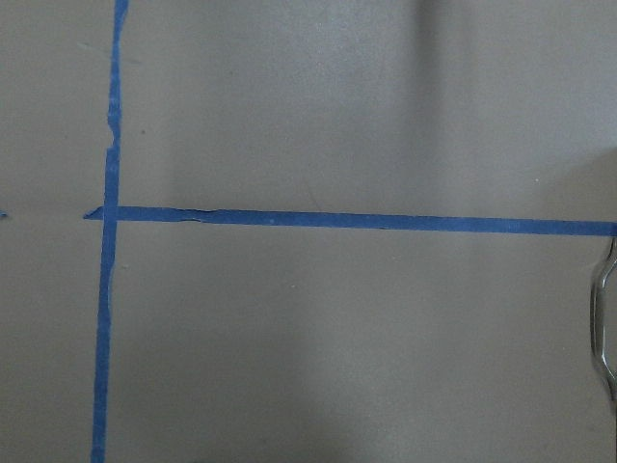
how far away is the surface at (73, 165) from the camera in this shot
Somewhere near 0.315 m.

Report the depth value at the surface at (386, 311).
It's 0.311 m away.

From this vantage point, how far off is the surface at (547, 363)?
Roughly 0.309 m from the viewpoint.

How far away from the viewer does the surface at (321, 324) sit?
0.311 m, roughly.

